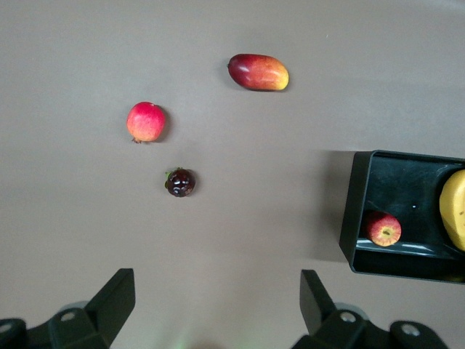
Working right-to-left across the frame, which of the dark round fruit seen at column 179, row 183 and the banana gets handled last, the banana or the dark round fruit seen at column 179, row 183?

The dark round fruit

Would someone who claims the apple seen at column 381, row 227 lies right of the image centre be mistaken?

No

In 'from the camera, the dark round fruit seen at column 179, row 183 is on the ___ of the apple', which option is incorrect, right or left?

Right

With columns numbered from the right edge, is the column shift that would bring the pink-red round fruit seen at column 146, row 116 to the centre negative or positive?

Negative

To have a horizontal scan of the image reach the banana only after the pink-red round fruit seen at column 146, row 116, should it begin at the left or right edge?

Left

